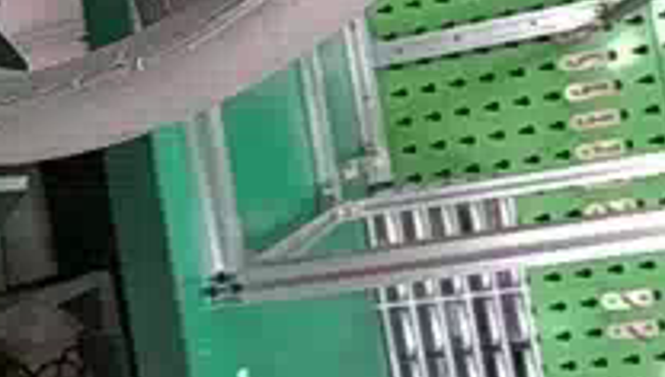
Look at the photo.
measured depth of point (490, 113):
1182 mm.
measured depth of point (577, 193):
1166 mm.
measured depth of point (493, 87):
1177 mm.
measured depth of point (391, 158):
1217 mm.
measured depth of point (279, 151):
651 mm.
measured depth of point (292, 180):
680 mm.
